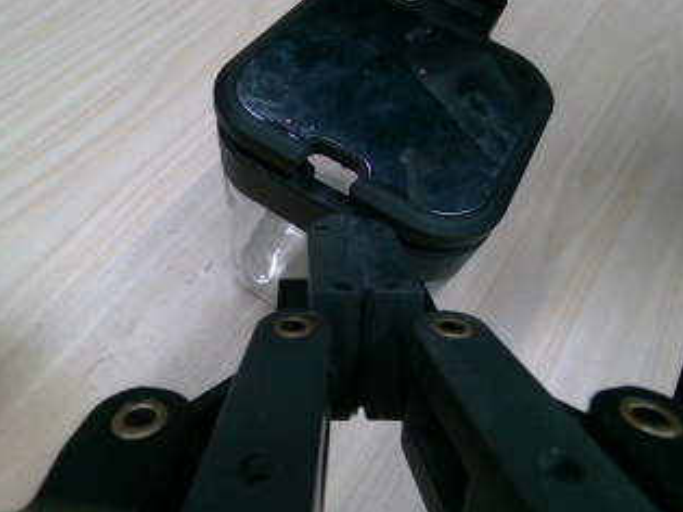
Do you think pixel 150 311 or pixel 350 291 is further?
pixel 150 311

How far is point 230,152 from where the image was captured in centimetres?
10.9

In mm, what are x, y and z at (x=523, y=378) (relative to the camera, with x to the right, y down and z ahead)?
(24, 16, 65)

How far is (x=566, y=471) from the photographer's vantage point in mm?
52

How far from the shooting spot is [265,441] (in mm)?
54

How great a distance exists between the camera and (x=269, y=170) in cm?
10.8

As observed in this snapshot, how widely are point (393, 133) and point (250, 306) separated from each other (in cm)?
9.6

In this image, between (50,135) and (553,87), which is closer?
(50,135)

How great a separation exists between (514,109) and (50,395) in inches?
6.64

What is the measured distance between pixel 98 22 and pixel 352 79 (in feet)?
0.64

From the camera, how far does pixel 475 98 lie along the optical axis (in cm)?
12.1

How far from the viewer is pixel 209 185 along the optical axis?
7.98 inches

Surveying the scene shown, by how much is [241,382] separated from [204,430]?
1.1 cm

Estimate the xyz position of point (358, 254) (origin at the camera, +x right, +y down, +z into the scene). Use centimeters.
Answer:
(0.3, 0.0, 8.9)

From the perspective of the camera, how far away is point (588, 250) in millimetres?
218

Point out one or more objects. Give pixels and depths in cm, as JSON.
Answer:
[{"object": "black-rimmed glossy lid", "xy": [384, 94], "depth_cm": 11.6}]

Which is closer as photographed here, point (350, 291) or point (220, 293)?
point (350, 291)

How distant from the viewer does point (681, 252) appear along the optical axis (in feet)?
0.74
